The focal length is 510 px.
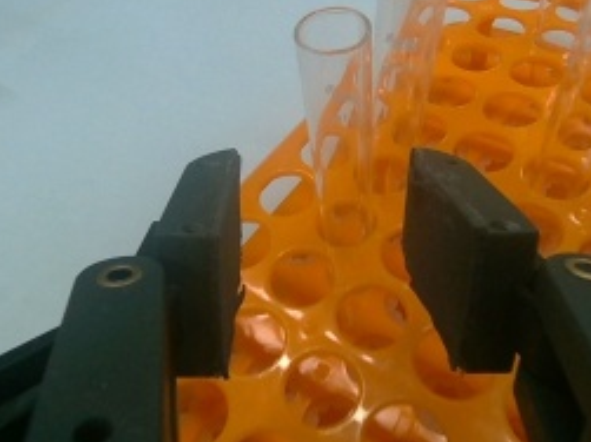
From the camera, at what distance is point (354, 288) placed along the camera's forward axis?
13.8 cm

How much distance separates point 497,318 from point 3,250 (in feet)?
0.734

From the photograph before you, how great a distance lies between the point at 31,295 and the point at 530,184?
195mm

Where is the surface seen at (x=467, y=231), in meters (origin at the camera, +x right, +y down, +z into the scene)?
(0.026, 0.002, 0.079)

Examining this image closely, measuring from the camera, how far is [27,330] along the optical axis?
7.99 inches

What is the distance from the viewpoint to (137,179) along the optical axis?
0.247m

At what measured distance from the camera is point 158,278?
0.074 metres

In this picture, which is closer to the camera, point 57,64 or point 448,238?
point 448,238

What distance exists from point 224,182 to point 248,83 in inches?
7.85

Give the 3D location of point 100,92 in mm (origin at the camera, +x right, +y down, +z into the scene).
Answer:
(-116, -77, 298)

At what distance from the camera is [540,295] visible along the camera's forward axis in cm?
7.5

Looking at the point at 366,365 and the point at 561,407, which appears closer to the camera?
the point at 561,407

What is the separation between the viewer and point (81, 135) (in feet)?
0.903

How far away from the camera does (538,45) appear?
0.622 feet

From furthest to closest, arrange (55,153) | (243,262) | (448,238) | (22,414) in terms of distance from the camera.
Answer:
(55,153) → (243,262) → (448,238) → (22,414)

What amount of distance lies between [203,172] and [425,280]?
0.154ft

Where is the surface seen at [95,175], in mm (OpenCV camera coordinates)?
(-101, -23, 254)

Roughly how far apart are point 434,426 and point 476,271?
5.3cm

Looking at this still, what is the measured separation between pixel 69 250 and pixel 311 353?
0.144 metres

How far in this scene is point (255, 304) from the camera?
139 mm

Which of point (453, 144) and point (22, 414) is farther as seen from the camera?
point (453, 144)

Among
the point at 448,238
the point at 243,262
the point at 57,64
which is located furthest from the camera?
the point at 57,64

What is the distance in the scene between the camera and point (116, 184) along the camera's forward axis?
248mm
